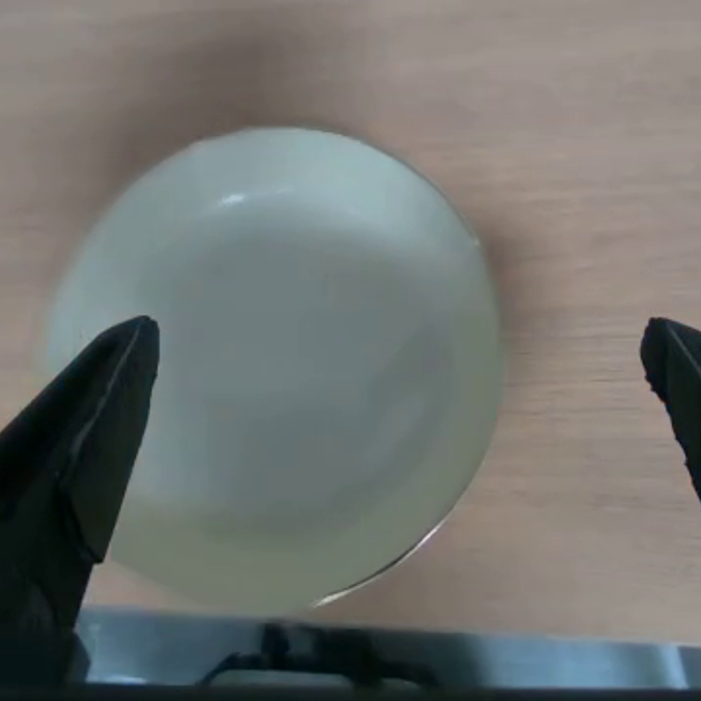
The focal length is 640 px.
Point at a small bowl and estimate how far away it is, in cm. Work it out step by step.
Position in the image: (283, 361)
Endpoints: (203, 140), (361, 582)
Apparent size = √((361 − 203)² + (582 − 140)²) = 469 px
Physical size ≈ 16.6 cm
Distance = focal length × physical size ÷ apparent size = 640 × 16.6 ÷ 469 = 22.7 cm
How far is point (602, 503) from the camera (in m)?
0.189
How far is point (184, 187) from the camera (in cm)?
24.2
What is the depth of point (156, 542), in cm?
21.1
